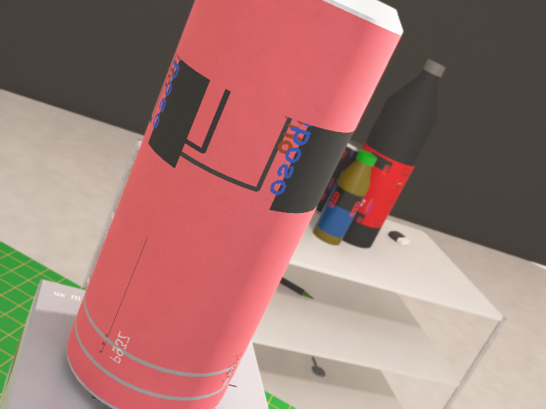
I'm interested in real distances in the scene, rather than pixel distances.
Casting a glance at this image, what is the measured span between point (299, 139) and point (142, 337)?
7.0 centimetres

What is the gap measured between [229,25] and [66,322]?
0.121 m

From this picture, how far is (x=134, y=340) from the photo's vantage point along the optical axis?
0.576 feet

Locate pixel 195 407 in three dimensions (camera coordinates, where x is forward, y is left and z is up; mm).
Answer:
(189, 23, -60)

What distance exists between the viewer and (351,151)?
3.497 ft

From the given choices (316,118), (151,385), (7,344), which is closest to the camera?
(316,118)

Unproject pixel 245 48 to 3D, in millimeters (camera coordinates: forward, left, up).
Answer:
(149, 6, 36)

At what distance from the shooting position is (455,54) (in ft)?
11.669

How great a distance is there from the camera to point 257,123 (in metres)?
0.153

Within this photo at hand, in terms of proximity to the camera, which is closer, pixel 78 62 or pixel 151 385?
pixel 151 385

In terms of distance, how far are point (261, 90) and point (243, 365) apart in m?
0.122

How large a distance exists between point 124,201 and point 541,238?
452.1 cm

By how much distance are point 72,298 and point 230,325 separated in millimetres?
79

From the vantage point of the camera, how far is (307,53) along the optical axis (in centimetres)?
14.7

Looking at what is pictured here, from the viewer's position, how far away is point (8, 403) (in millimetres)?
175

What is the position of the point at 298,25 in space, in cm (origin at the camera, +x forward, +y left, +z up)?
(14.5, -0.6, 4.1)

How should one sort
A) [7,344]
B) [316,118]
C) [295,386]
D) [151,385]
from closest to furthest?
1. [316,118]
2. [151,385]
3. [7,344]
4. [295,386]

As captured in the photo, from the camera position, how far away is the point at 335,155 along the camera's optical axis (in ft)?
0.555

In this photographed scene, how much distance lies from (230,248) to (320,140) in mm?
36

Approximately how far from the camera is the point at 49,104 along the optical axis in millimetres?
3163

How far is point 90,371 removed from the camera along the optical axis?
0.184 meters

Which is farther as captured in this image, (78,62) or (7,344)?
(78,62)

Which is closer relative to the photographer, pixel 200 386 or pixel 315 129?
pixel 315 129
